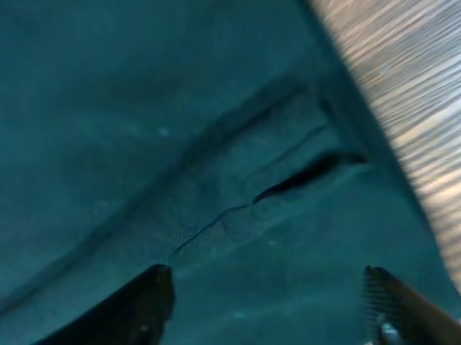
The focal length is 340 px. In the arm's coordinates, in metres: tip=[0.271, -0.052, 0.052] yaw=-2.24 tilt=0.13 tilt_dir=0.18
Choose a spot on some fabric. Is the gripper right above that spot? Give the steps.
Fabric: pixel (162, 136)
Going straight down, the gripper lands at: (281, 186)
Offset right in the image ≈ -0.056 m
Offset up in the image ≈ 0.023 m
Image right, in the arm's axes = (cos(yaw), sin(yaw)) = (cos(-2.24), sin(-2.24)) = (-0.620, -0.784)
Image up, in the arm's axes = (-sin(yaw), cos(yaw)) = (0.784, -0.620)
Move = offset right * image right + offset up * image up = -0.056 * (-0.620, -0.784) + 0.023 * (0.784, -0.620) = (0.053, 0.030) m
New position = tip + move = (0.271, -0.052) + (0.053, 0.030) = (0.324, -0.022) m
Distance to move = sqrt(0.053^2 + 0.030^2) = 0.061 m
Lined up (within 0.02 m)? 0.061 >= 0.02, so no
